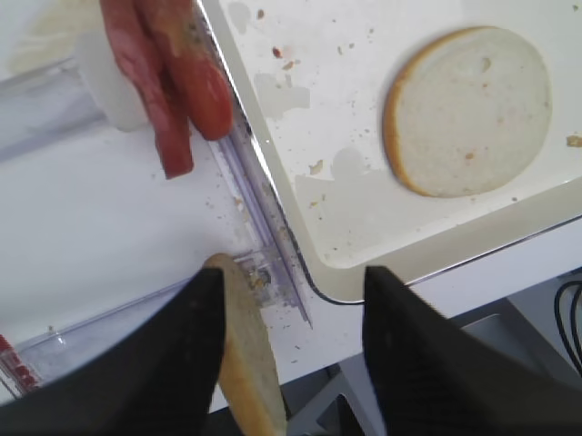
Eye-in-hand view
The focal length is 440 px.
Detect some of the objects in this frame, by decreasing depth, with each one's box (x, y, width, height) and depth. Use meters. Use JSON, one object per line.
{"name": "bread slice", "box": [383, 27, 169, 170], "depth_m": 0.250}
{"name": "white tray", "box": [202, 0, 380, 302], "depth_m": 0.235}
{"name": "clear plastic container", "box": [0, 59, 310, 337], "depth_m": 0.220}
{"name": "bread slice", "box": [205, 254, 81, 182], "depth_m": 0.183}
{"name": "red sausage", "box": [135, 0, 98, 140], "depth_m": 0.178}

